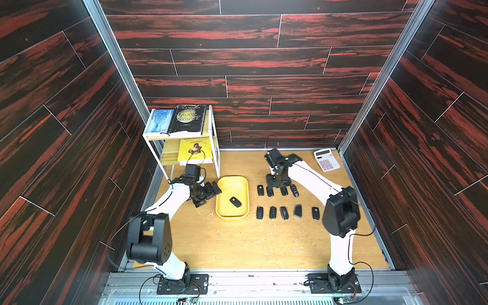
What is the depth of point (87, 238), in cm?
66.4
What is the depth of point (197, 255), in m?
0.836
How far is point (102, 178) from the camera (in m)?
0.742
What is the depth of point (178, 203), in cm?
58.2
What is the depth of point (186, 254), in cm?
83.2
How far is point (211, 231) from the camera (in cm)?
89.4
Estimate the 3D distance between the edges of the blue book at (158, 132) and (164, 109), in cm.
15.7
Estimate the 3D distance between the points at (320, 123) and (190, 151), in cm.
75.7
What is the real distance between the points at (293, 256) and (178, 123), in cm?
79.3
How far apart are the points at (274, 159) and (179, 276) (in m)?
0.537
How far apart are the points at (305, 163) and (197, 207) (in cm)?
51.4
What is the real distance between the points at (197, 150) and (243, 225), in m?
0.446
